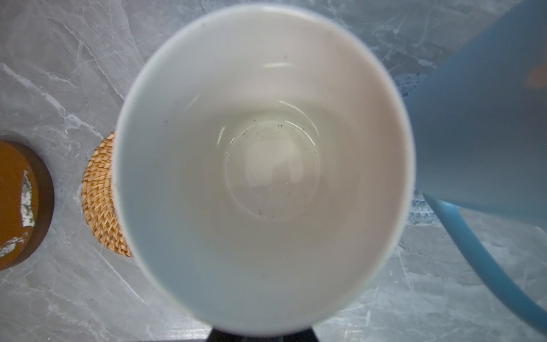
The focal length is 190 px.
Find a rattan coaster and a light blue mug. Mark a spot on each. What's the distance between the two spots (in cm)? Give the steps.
Rattan coaster: pixel (97, 204), depth ~ 16.3 cm
Light blue mug: pixel (477, 107), depth ~ 6.4 cm
Gap across the image ~ 21.9 cm
Depth gap = 16.3 - 6.4 = 9.9 cm
Straight-line distance = sqrt(gap across the image**2 + depth gap**2) = sqrt(21.9**2 + 9.9**2) = 24.0 cm
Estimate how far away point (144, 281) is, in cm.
16.1
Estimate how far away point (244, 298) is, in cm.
6.4
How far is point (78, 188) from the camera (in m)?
0.171
